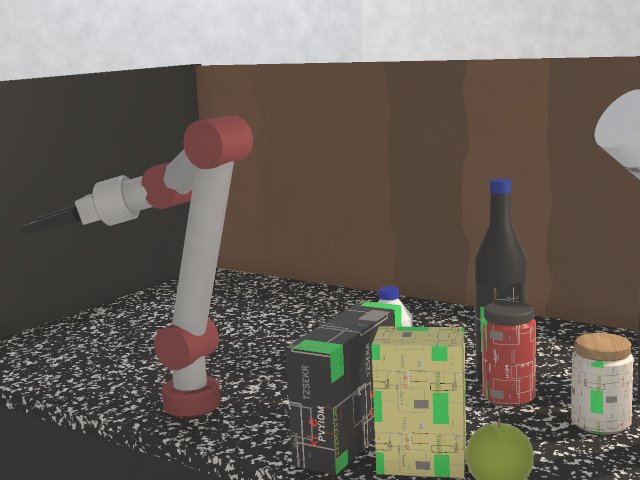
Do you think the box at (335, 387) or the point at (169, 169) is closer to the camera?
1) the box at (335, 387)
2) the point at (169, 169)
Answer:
1
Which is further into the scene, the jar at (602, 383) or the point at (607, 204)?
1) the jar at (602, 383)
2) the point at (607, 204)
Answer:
2
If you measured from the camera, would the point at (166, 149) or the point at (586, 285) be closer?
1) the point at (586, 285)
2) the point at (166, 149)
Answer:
1
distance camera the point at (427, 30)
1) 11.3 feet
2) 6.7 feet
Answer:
1
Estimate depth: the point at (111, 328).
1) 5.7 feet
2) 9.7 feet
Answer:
1
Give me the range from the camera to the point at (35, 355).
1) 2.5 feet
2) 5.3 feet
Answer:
2
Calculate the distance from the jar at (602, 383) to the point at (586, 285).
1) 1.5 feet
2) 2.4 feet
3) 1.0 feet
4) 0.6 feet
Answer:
1
